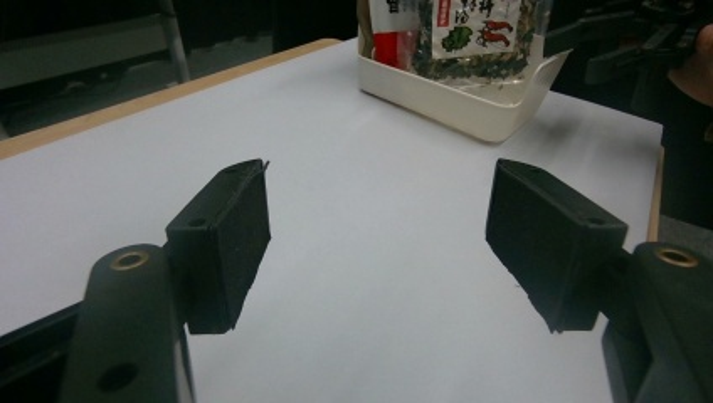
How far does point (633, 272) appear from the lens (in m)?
0.068

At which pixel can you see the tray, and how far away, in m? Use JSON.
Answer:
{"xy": [454, 101], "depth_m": 0.409}

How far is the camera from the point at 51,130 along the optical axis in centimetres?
40.6

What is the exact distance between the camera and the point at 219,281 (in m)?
0.076

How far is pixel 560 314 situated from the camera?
81 millimetres

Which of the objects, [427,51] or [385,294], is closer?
[385,294]

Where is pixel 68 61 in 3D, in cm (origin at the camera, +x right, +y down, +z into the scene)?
(-114.6, -56.0, 143.8)

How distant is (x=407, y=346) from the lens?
22.0 cm

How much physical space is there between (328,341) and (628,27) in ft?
1.347

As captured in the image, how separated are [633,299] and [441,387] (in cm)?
16.0

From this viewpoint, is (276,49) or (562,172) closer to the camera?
(562,172)

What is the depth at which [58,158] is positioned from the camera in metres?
0.337

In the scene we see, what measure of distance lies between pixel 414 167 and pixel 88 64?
1718 millimetres

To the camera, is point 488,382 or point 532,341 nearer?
point 488,382

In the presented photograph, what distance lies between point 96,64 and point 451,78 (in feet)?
5.544

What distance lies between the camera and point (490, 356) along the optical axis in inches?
8.69

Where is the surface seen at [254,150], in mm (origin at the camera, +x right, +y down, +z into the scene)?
(-104, -53, 372)

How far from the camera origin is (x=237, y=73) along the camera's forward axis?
22.52 inches
